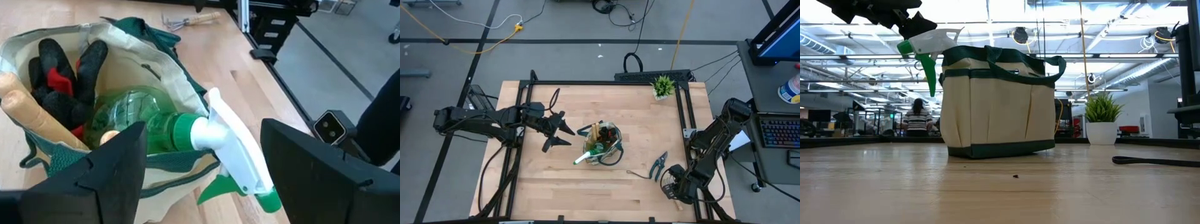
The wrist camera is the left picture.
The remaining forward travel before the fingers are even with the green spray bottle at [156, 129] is 4.1 inches.
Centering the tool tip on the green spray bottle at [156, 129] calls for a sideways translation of 1.1 inches to the left.
